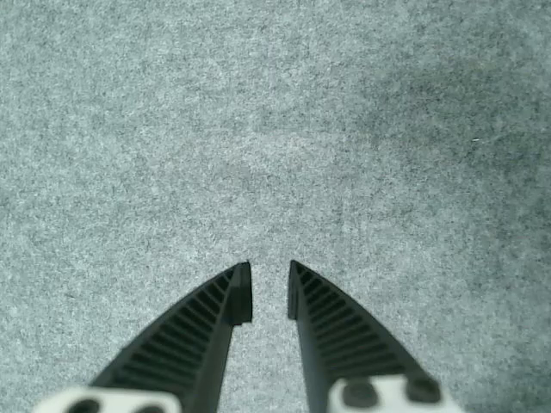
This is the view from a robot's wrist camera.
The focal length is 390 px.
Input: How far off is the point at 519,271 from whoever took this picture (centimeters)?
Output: Its depth is about 24.7 cm.
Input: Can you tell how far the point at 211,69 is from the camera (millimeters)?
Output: That's 279 mm.
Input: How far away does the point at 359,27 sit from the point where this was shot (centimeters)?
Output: Roughly 25.7 cm.
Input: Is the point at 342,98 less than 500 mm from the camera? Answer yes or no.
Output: Yes
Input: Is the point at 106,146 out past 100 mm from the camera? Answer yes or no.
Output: Yes
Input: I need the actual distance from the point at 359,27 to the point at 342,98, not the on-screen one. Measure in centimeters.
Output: approx 4.6 cm
